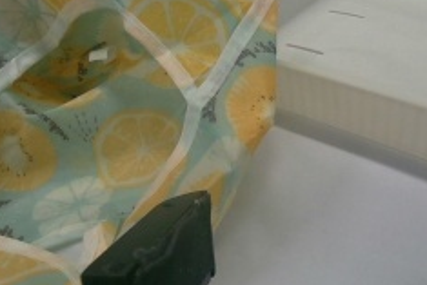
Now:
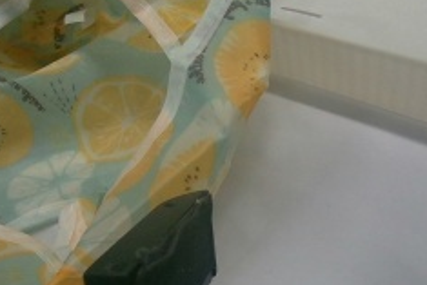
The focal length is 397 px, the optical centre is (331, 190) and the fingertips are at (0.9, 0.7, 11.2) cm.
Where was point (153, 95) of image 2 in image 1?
[167, 126]
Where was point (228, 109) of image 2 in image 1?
[235, 145]
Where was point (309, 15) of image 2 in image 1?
[312, 52]
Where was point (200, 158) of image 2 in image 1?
[210, 188]
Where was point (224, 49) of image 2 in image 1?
[234, 92]
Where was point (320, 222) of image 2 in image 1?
[318, 247]
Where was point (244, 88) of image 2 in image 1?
[251, 126]
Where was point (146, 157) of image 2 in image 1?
[162, 186]
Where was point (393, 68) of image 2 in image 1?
[387, 107]
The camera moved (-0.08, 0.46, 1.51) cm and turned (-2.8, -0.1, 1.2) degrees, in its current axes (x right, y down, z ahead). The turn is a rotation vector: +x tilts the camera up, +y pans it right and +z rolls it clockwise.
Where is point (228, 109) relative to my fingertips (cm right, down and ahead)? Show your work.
In image 1: (235, 145)
Lens distortion: small
Without the rotation = (235, 145) rotated by (2.8, 0.1, -1.2) degrees = (234, 127)
Parallax in y = 127 - 109 = 18 px
Pixels from centre = 127 - 190 = -63 px
Depth = (focal length × move down - pixels from centre × move ahead) / parallax = (397 × 0.46 - (-63) × 1.51) / 18 = (182.62 - (-95.13)) / 18 = 277.75 / 18 = 15.4 cm
Right of the camera = (x - centre x) × depth / focal length = (228 - 331) × 15.4 / 397 = -4.0 cm
Down from the camera = (y - centre y) × depth / focal length = (109 - 190) × 15.4 / 397 = -3.1 cm
Offset = (right, down, depth) - fingertips = (-4.0, -3.1, 15.4) - (0.9, 0.7, 11.2) = (-4.9, -3.8, 4.2) cm
Is that point where the fingertips would close? no
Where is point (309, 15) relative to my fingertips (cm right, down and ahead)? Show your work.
In image 1: (312, 52)
Lens distortion: small, but the point shifts too little to triangulate reliably
Depth by eye ≈ 28.1 cm
Right of the camera = (x - centre x) × depth / focal length = (309 - 331) × 28.1 / 397 = -1.6 cm
Down from the camera = (y - centre y) × depth / focal length = (15 - 190) × 28.1 / 397 = -12.4 cm
Offset = (right, down, depth) - fingertips = (-1.6, -12.4, 28.1) - (0.9, 0.7, 11.2) = (-2.5, -13.1, 16.9) cm
Is that point where the fingertips would close? no
